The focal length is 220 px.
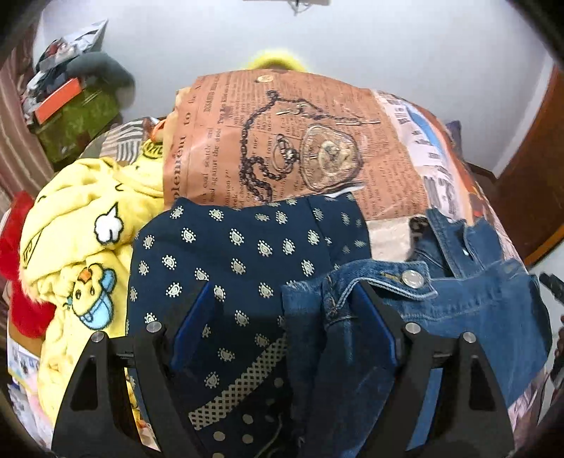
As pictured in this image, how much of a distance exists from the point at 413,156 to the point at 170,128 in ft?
1.33

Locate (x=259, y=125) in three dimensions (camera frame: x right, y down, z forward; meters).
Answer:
(-0.034, -0.150, 0.292)

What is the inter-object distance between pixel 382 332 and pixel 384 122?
1.469 ft

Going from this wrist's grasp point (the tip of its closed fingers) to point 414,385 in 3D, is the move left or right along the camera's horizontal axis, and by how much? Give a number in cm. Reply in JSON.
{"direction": "right", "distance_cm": 3.9}

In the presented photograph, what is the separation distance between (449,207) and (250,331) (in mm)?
355

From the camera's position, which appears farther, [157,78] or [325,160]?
[157,78]

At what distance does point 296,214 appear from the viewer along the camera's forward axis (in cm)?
17.4

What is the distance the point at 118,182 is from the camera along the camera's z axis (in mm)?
254

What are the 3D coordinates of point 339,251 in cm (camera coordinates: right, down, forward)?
(4.8, 2.0, 17.8)

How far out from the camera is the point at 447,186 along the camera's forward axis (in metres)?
0.30

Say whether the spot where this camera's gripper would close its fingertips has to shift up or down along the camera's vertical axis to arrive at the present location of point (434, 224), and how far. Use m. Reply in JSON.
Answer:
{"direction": "up", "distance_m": 0.038}

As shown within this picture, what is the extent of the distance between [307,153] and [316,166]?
0.03 m

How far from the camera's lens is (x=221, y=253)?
0.481ft

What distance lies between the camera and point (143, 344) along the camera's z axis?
0.06 metres

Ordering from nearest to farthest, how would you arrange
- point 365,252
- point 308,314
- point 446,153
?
1. point 308,314
2. point 365,252
3. point 446,153

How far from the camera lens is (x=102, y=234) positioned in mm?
187

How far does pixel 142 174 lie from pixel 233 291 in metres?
0.24

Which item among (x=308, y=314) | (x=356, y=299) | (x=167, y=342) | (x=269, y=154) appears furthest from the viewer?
(x=269, y=154)

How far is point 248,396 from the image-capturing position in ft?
0.37

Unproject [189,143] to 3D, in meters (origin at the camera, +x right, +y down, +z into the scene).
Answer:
(-0.126, -0.113, 0.257)

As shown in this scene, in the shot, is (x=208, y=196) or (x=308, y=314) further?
(x=208, y=196)

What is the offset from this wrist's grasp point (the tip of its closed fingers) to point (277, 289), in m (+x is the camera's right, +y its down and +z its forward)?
(-0.003, 0.009, 0.018)

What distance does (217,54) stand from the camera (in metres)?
0.82

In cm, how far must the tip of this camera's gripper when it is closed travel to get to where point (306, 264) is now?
3.5

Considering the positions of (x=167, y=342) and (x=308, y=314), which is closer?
(x=167, y=342)

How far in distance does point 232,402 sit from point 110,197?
0.922 ft

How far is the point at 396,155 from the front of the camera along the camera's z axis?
1.099 ft
